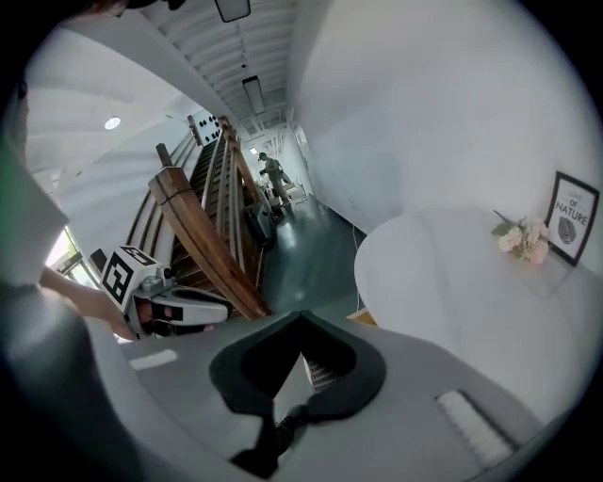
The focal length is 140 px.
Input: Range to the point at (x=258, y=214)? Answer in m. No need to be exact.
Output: 2.1
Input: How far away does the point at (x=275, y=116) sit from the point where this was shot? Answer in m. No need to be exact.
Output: 2.9
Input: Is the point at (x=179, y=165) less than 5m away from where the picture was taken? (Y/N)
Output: Y
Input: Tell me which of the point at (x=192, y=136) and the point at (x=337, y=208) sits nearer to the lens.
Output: point at (x=337, y=208)
